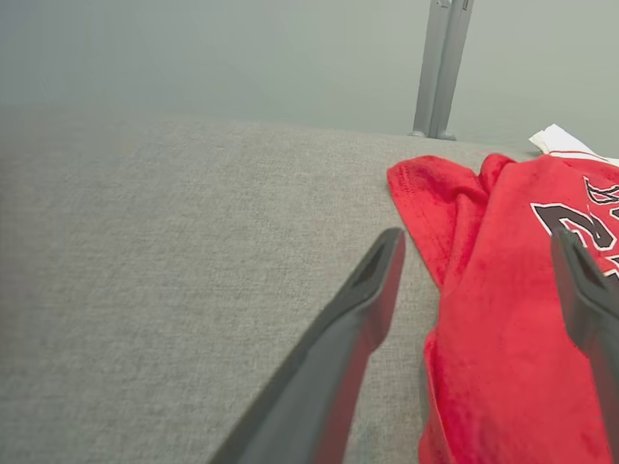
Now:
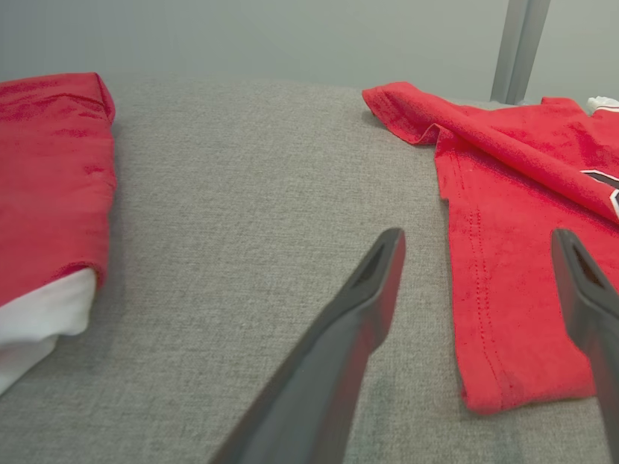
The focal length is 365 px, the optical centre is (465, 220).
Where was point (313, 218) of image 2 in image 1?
[195, 257]
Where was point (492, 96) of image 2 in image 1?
[414, 127]
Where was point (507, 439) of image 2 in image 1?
[371, 460]
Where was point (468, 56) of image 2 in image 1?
[390, 88]
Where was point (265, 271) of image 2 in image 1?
[137, 313]
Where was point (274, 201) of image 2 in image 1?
[155, 240]
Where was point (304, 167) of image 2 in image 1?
[193, 205]
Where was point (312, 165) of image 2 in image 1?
[201, 203]
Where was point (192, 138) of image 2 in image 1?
[73, 177]
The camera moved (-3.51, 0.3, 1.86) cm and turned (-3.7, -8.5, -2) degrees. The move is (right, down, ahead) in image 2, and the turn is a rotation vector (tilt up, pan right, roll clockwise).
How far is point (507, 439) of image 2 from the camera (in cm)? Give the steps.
Same point in image 1: (371, 460)
Lens distortion: small
With the camera's turn undone = (371, 460) rotated by (3.7, 8.5, 2) degrees = (422, 419)
Parallax in x = 422 - 507 = -85 px
Pixels from centre = 422 - 465 = -43 px
Depth = (focal length · move right - pixels from centre · move ahead) / parallax = (365 · (-3.51) - (-43) · 1.86) / (-85) = (-1281.15 - (-79.98)) / (-85) = -1201.17 / (-85) = 14.1 cm
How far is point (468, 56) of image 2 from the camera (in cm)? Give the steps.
Same point in image 1: (390, 88)
Lens distortion: small
With the camera's turn undone = (390, 88) rotated by (3.7, 8.5, 2) degrees = (449, 62)
Parallax in x = 449 - 468 = -19 px
Pixels from centre = 449 - 465 = -16 px
Depth = (focal length · move right - pixels from centre · move ahead) / parallax = (365 · (-3.51) - (-16) · 1.86) / (-19) = (-1281.15 - (-29.76)) / (-19) = -1251.39 / (-19) = 65.9 cm
